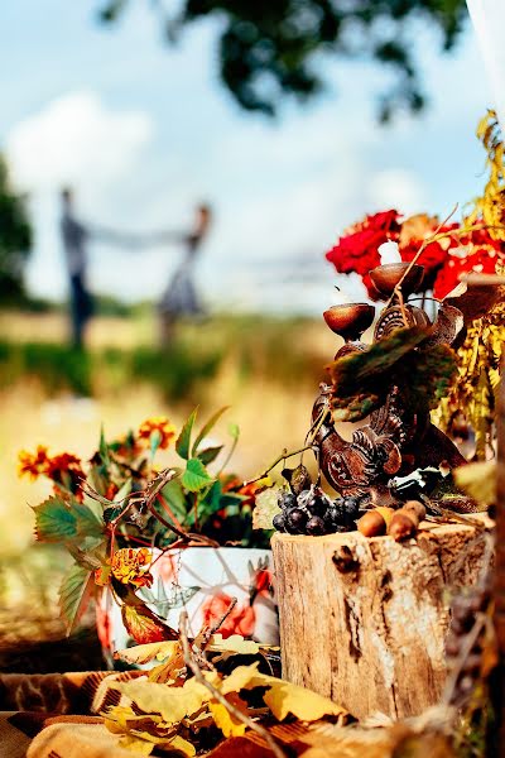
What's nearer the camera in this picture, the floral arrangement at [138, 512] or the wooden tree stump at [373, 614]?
The wooden tree stump.
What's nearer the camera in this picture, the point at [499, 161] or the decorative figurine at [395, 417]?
The decorative figurine at [395, 417].
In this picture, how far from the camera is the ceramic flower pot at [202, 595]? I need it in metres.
~1.020m.
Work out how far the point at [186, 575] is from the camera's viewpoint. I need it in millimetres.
~1025mm.
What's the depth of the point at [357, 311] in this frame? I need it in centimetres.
~96.0cm.
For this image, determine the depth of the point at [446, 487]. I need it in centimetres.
~95.4cm.
